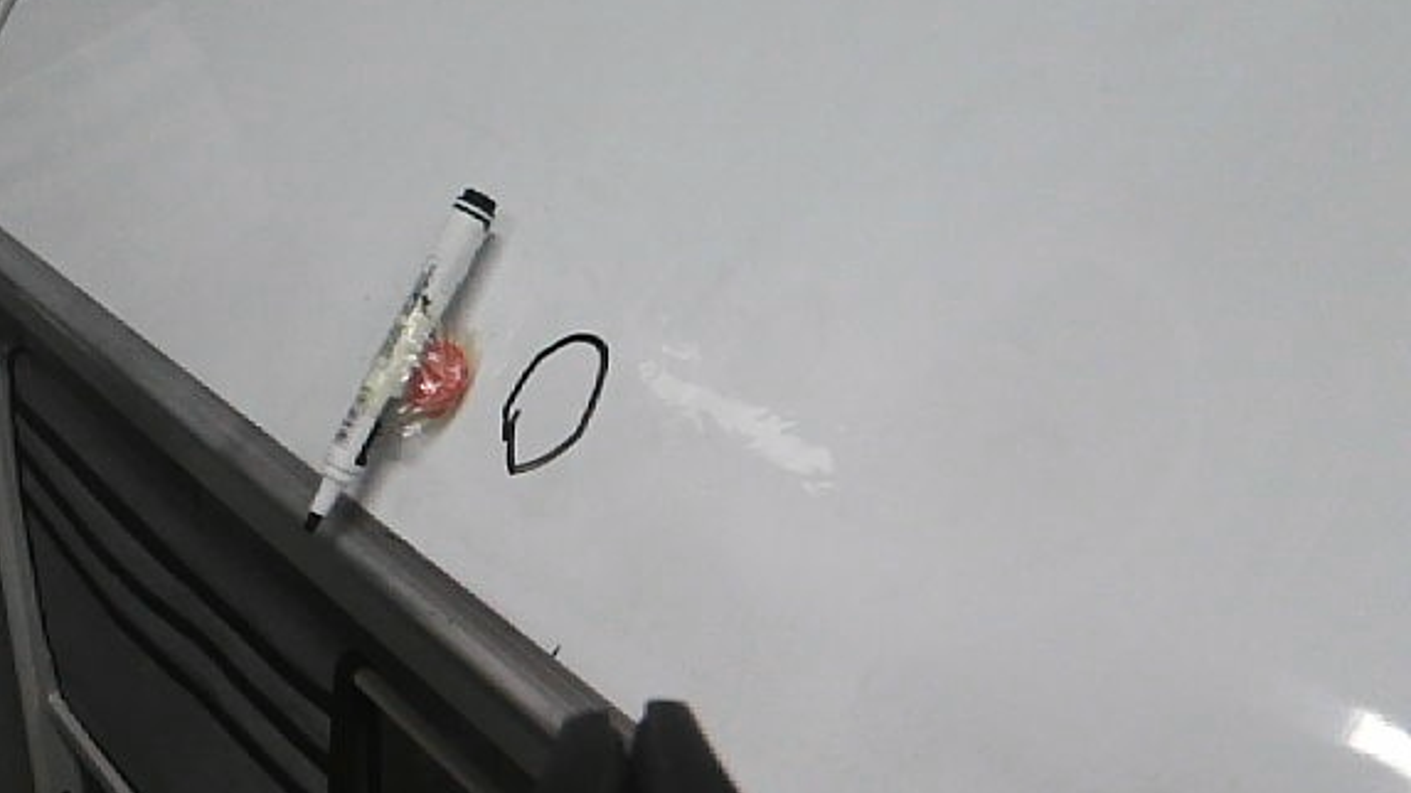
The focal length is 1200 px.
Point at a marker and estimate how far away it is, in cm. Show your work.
Pixel: (466, 227)
Edges: (308, 530), (483, 196)
Size in the image = sqrt((483 - 308)^2 + (530 - 196)^2) = 377 px
Actual size: about 13.8 cm
Depth = focal length * actual size / size in the image = 1200 * 13.8 / 377 = 43.9 cm
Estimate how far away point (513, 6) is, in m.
0.48
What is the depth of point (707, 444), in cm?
38.0
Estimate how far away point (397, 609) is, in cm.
43.3
